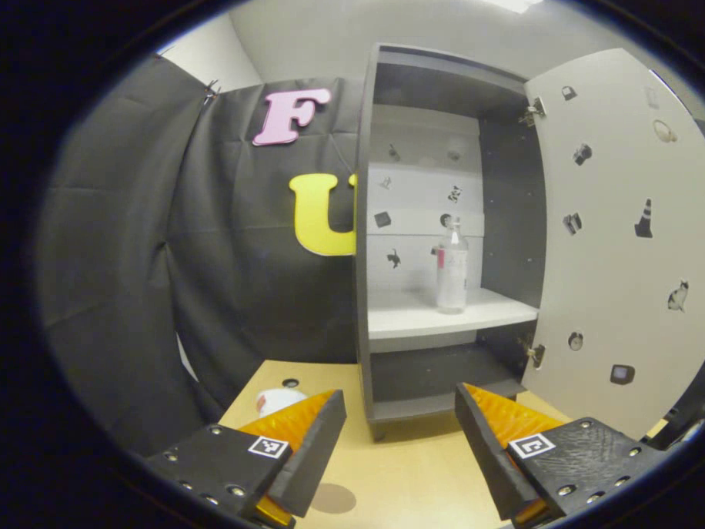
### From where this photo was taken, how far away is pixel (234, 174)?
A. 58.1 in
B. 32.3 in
B. 32.3 in

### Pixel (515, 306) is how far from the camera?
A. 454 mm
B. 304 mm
A. 454 mm

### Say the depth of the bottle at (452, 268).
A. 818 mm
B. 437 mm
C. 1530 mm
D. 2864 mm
B. 437 mm

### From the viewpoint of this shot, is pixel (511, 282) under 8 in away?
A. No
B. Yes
A. No

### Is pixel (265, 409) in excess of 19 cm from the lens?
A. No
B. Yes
B. Yes

